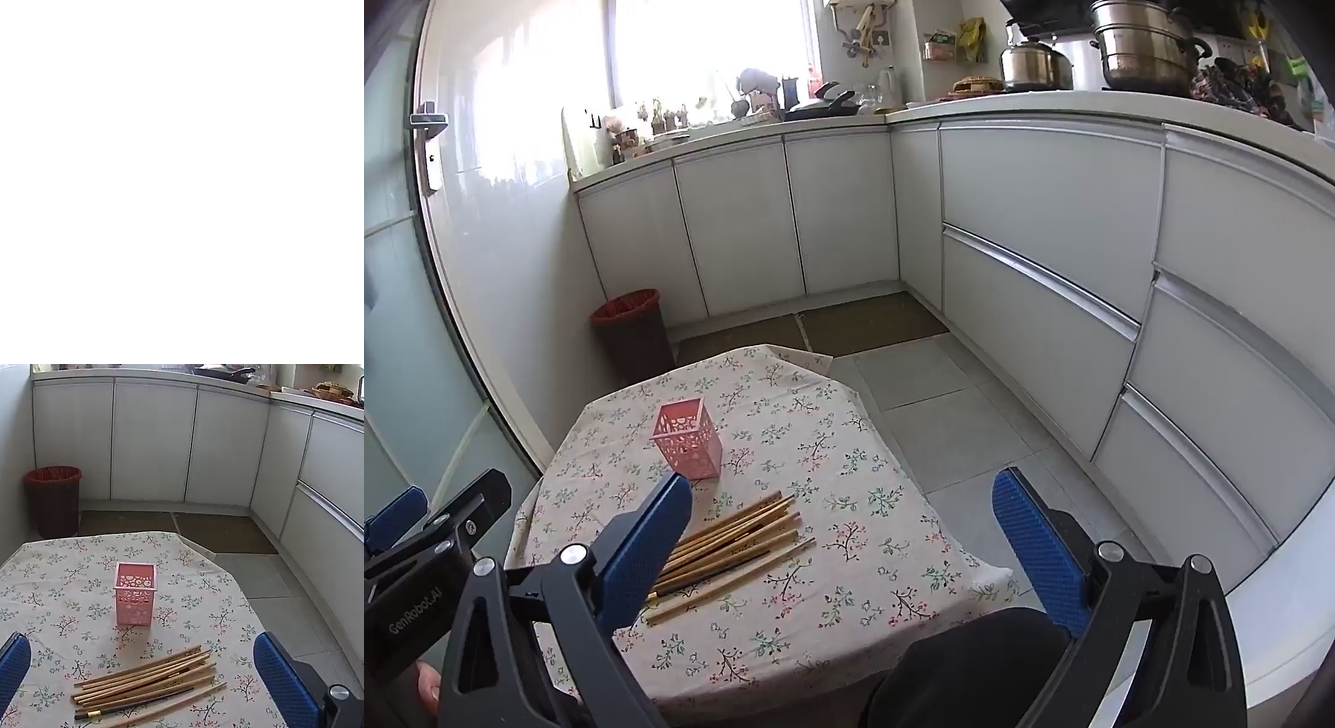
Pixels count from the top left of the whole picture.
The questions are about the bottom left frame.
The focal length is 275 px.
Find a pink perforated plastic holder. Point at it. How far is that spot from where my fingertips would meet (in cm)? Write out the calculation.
Where the fingertips would meet: pixel (143, 631), depth ≈ 13.1 cm
Pink perforated plastic holder: pixel (135, 592), depth ≈ 48.0 cm
Forward = object depth − fingertip depth = 48.0 − 13.1 = 34.9 cm
Right of the fingertips ≈ -1.5 cm
Down from the fingertips ≈ 2.3 cm
Straight-line distance = √(forward² + right² + down²) = √(34.9² + (-1.5)² + 2.3²) = 35.0 cm
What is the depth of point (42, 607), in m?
0.55
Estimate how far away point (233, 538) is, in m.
1.36
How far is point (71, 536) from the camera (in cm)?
128.8
